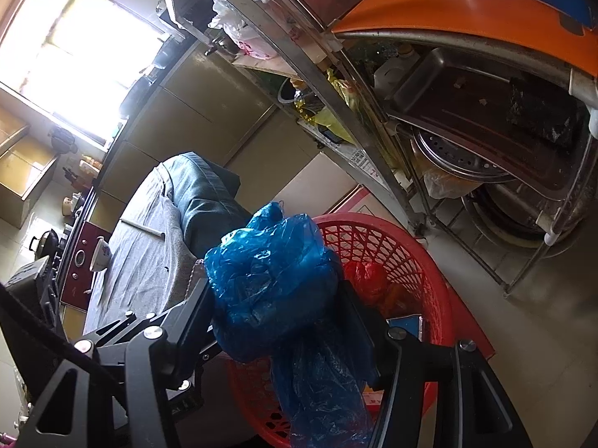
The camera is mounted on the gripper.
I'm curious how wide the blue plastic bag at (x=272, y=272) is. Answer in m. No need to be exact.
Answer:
About 0.06 m.
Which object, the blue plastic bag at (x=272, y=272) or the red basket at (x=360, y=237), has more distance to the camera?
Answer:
The red basket is farther.
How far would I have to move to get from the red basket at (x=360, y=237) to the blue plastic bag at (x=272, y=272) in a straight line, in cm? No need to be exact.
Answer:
It comes to 17 cm.
